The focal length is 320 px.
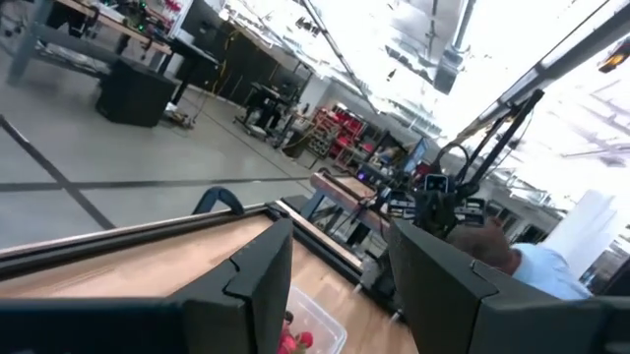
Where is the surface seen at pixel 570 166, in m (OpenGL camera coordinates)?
(3.423, 0.182, -4.267)

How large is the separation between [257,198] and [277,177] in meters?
1.121

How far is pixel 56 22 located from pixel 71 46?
0.869ft

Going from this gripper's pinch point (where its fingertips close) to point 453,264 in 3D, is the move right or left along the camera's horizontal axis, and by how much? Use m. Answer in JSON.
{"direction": "right", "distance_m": 0.021}

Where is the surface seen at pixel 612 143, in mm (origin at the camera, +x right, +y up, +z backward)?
(3556, 446, -3798)

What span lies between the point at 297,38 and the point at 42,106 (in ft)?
12.595

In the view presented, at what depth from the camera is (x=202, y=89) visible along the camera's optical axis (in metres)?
5.253

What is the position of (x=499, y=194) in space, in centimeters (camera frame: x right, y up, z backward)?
(263.9, -20.4, -459.1)

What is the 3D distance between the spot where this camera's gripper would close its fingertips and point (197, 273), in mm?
432

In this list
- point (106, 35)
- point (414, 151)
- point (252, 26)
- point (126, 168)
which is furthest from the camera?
point (252, 26)

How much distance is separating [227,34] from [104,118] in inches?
71.64

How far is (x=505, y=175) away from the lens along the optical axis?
179.22 inches

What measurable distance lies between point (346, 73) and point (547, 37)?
2824mm

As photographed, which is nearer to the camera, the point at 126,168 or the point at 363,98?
the point at 126,168

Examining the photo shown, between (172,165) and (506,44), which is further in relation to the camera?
(506,44)

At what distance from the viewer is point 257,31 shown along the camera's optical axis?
5345mm

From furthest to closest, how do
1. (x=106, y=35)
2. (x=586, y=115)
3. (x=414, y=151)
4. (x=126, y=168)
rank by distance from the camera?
(x=586, y=115)
(x=106, y=35)
(x=414, y=151)
(x=126, y=168)

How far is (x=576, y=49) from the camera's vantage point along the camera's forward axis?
2381 millimetres

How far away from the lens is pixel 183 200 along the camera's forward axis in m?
2.466

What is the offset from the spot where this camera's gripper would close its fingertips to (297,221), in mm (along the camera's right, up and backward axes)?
(-65, -97, -783)

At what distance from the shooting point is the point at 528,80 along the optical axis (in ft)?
9.881

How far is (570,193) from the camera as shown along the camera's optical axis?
4363 mm

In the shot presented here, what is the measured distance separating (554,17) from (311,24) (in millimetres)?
3412

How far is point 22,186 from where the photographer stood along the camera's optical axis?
1.648 metres

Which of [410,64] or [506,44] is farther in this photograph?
[410,64]

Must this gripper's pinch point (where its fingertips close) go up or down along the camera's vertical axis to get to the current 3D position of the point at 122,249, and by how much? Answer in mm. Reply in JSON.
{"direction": "down", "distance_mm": 76}

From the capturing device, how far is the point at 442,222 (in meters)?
0.634
